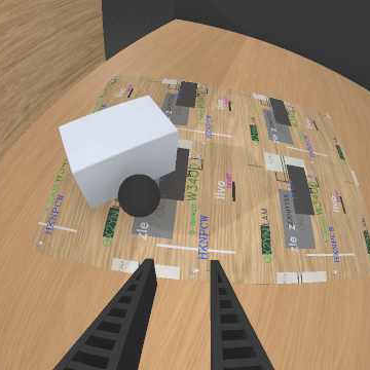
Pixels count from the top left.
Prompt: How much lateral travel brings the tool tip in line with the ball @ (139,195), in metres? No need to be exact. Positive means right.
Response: -0.05

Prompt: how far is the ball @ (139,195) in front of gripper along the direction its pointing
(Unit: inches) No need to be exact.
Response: 4

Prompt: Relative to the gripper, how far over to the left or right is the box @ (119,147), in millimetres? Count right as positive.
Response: -67

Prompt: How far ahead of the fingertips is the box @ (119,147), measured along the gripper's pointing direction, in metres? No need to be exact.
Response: 0.12

